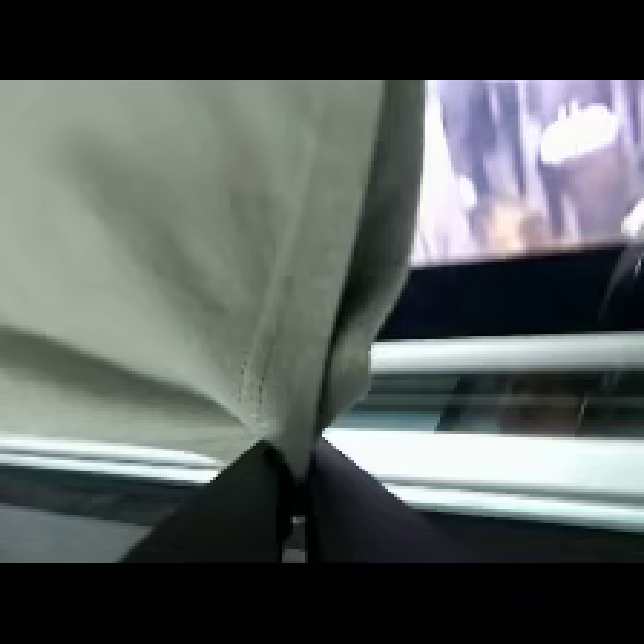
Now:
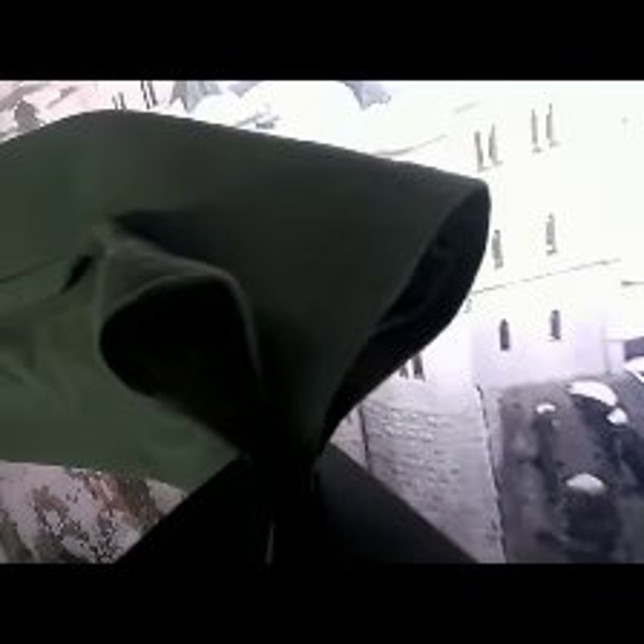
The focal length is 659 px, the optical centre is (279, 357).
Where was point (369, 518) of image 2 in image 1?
on the gripper
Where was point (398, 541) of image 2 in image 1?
on the gripper
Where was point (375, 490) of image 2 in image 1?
on the gripper
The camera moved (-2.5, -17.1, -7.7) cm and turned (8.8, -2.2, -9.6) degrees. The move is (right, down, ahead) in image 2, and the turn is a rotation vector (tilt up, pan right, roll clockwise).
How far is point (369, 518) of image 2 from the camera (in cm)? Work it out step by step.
Same point in image 1: it moves with the camera, so can't triangulate
Estimated depth ≈ 11.2 cm
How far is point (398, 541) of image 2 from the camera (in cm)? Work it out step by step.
Same point in image 1: it moves with the camera, so can't triangulate
Estimated depth ≈ 10.3 cm
